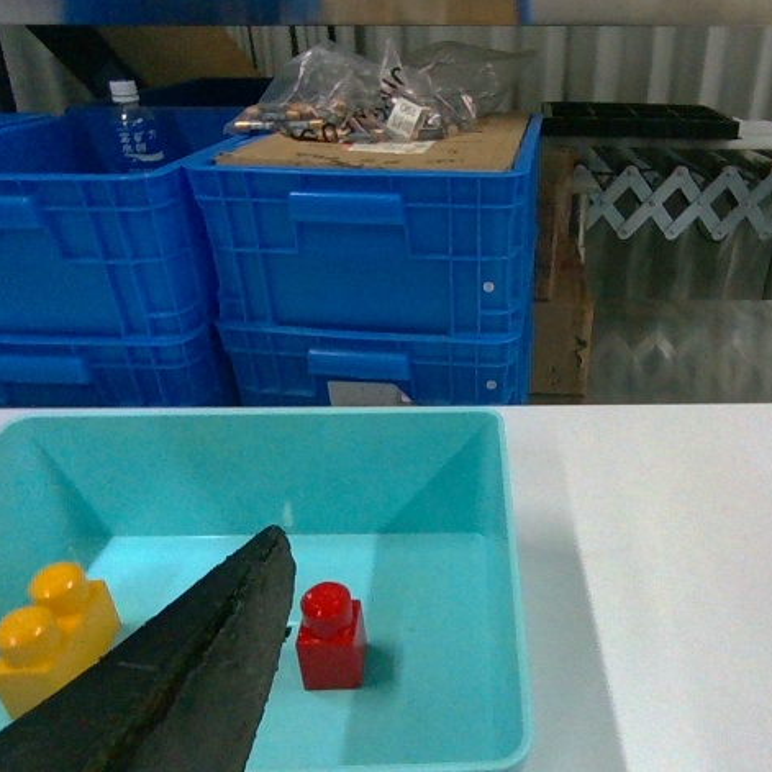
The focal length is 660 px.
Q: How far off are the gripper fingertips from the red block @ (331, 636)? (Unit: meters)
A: The fingertips are 0.274 m from the red block @ (331, 636).
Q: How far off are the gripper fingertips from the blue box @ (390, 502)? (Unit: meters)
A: The fingertips are 0.361 m from the blue box @ (390, 502).
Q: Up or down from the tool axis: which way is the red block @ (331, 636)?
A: For pointing at the red block @ (331, 636), the required vertical shift in gripper coordinates is down.
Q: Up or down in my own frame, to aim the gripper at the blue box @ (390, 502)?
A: To aim directly at the blue box @ (390, 502), the end effector must shift, in its own frame, down.
